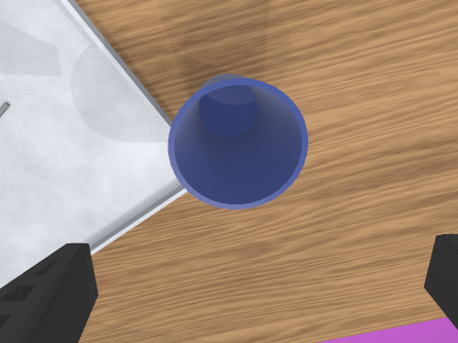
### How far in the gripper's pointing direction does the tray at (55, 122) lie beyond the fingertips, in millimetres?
158 millimetres.

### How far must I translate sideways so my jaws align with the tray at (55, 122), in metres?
0.121 metres to the left.

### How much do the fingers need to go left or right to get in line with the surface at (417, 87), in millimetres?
132 millimetres to the right.

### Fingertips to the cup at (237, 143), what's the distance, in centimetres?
15.1 centimetres.

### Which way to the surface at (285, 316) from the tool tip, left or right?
Right.

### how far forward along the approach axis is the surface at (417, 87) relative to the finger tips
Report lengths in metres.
0.167 metres.

